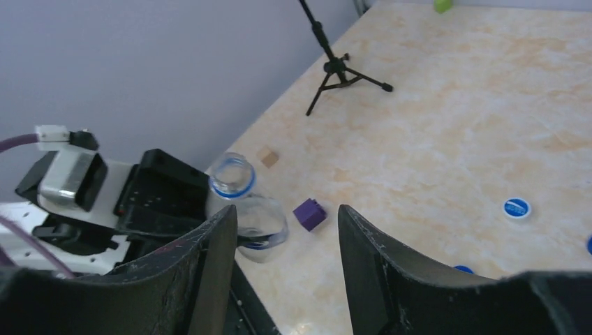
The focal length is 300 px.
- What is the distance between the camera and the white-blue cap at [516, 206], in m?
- Estimated at 0.366 metres.
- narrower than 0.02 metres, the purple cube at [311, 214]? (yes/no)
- No
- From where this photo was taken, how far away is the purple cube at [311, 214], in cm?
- I'd say 48.7 centimetres.
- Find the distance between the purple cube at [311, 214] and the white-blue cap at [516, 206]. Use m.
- 0.275 metres or so.
